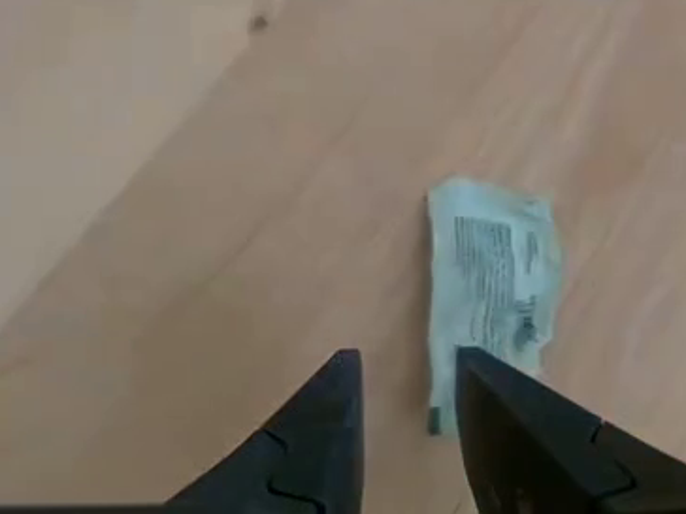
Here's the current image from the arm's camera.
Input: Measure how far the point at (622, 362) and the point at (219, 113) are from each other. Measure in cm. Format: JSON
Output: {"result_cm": 11.9}
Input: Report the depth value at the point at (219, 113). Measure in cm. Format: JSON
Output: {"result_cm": 13.7}
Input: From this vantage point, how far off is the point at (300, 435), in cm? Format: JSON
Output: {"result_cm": 7.1}
